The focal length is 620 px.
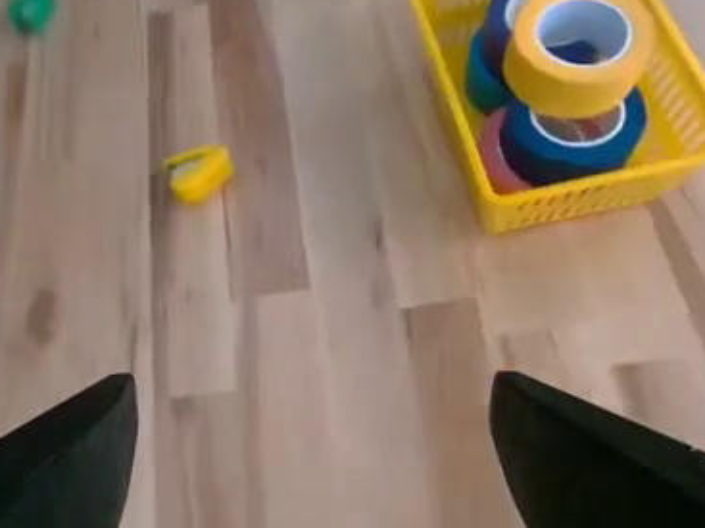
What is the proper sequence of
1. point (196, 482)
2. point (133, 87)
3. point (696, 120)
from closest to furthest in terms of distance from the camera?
point (196, 482) < point (696, 120) < point (133, 87)

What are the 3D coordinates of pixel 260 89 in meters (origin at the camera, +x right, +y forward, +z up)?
(-0.059, 0.394, 0.110)

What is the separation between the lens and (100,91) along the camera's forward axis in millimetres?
401

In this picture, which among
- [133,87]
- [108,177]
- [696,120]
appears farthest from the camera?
[133,87]

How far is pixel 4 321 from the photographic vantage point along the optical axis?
328mm

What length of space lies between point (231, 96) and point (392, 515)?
26.4 cm

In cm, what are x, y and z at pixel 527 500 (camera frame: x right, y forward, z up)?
(2.6, 9.8, -3.6)

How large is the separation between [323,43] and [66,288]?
22.4 centimetres

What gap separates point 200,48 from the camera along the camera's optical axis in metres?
0.413

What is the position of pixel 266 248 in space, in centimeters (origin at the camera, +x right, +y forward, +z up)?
(-4.9, 34.4, 0.8)

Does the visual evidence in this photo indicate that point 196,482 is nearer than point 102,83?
Yes

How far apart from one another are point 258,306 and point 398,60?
0.597 feet

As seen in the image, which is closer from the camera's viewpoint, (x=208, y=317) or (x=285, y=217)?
(x=208, y=317)

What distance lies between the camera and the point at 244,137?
1.243 feet

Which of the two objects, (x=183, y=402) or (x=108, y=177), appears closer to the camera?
(x=183, y=402)

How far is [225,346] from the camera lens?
31.9 centimetres

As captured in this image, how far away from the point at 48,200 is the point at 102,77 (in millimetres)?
98

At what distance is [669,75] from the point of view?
32.6 centimetres

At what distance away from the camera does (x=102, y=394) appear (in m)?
0.091

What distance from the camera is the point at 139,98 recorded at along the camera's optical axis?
0.396 metres

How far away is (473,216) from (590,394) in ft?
0.352

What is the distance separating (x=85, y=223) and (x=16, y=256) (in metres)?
0.046

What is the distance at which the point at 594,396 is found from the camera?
0.303 metres
